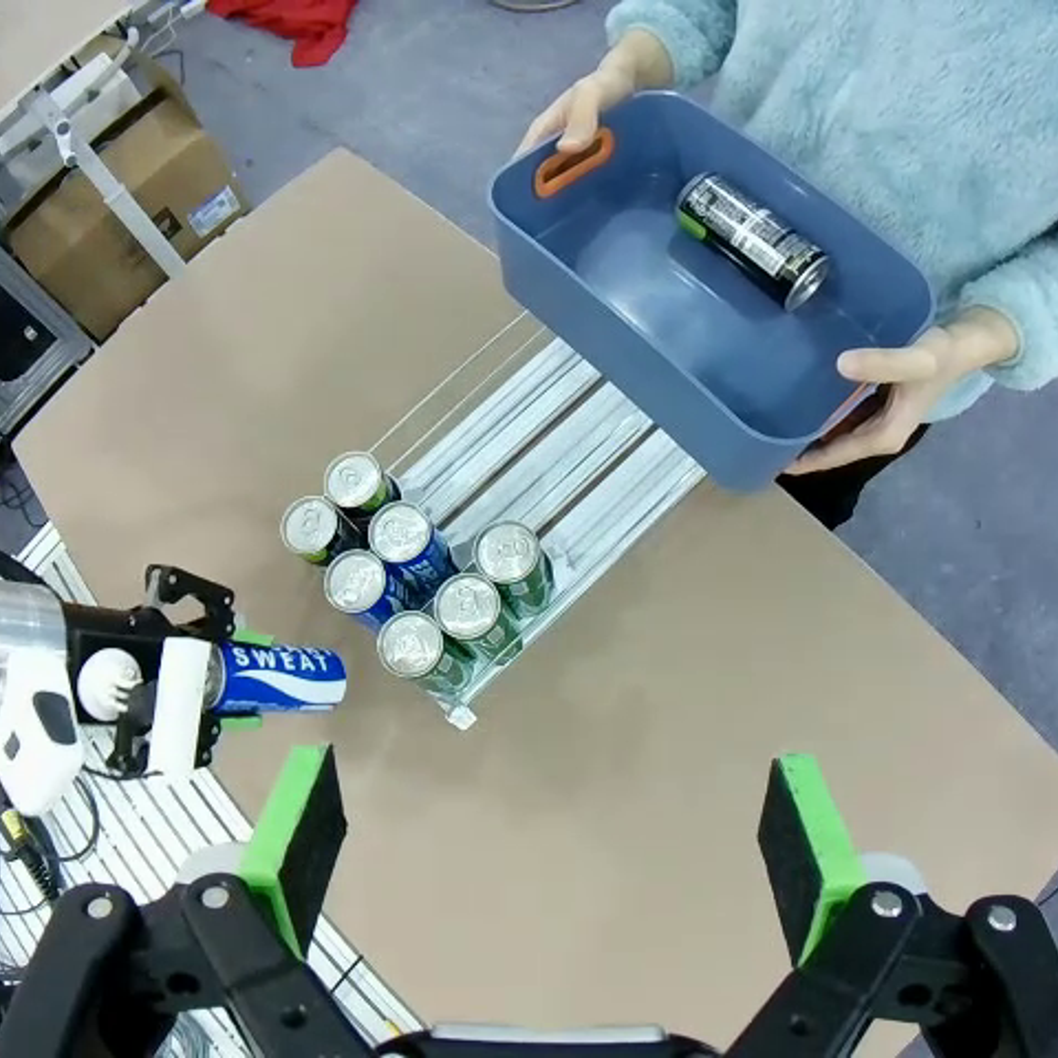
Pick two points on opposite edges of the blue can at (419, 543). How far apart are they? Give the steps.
Physical span ≈ 4.8 cm
Endpoints: (389, 567), (436, 531)
Span in pixels = sqrt((436 - 389)^2 + (567 - 531)^2) = 59 px
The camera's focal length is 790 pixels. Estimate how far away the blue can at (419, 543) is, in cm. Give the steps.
Depth = focal length * physical span / span in pixels = 790 * 4.8 / 59 = 64.3 cm
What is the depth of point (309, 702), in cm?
57.2
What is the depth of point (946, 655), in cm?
68.8
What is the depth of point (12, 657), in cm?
34.5
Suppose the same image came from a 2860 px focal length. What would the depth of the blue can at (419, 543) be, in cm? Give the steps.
Depth = focal length * physical span / span in pixels = 2860 * 4.8 / 59 = 232.7 cm
